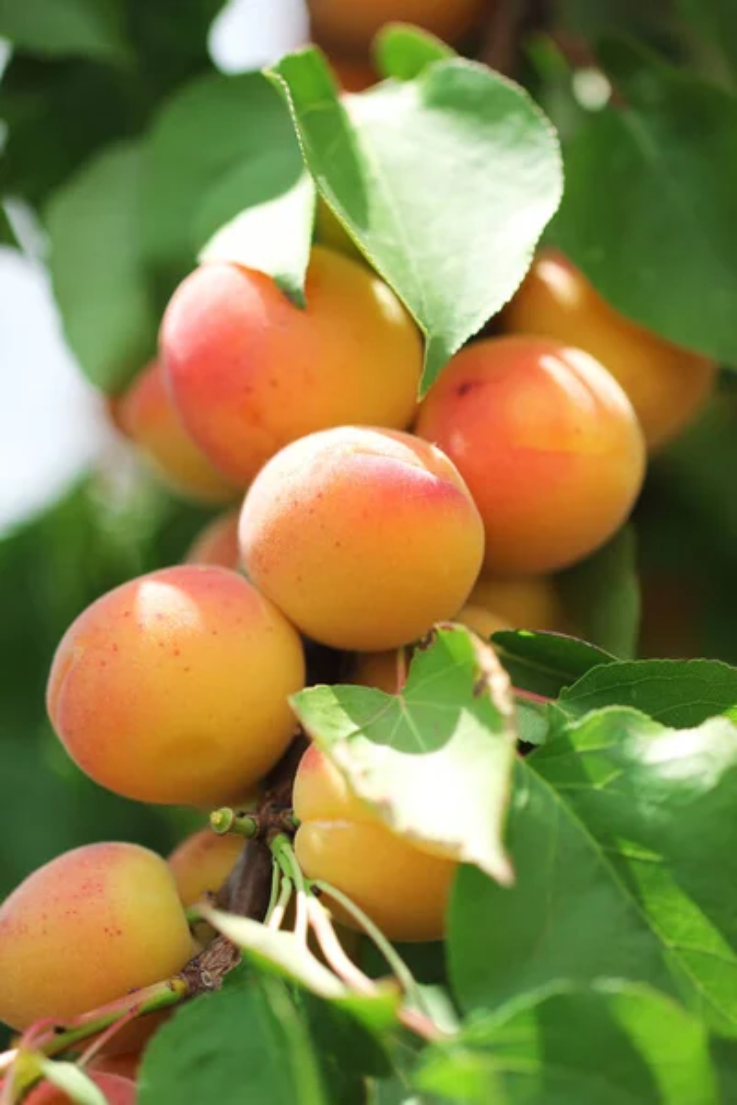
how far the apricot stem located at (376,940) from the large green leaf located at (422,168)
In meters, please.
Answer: 0.145
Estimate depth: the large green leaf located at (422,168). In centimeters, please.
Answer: 38.6
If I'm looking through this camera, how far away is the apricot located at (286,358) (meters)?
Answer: 0.384
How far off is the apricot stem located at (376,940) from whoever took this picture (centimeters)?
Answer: 32.3
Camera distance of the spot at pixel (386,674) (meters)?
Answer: 0.379
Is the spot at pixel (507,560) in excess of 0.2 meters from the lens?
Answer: Yes
